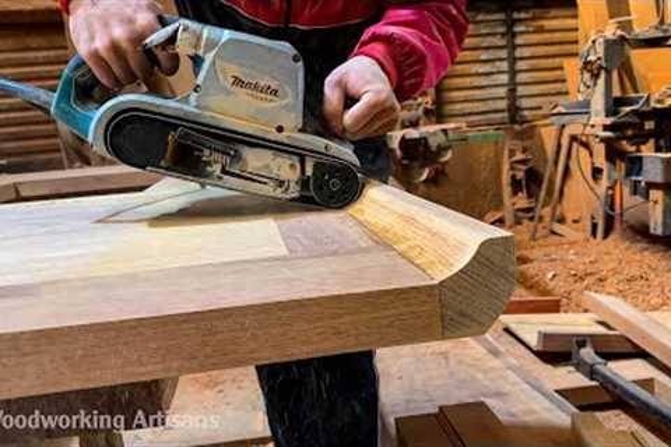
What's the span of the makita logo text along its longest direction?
The estimate for the length of the makita logo text is 0.06 meters.
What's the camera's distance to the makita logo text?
The picture puts the makita logo text at a depth of 1.23 meters.
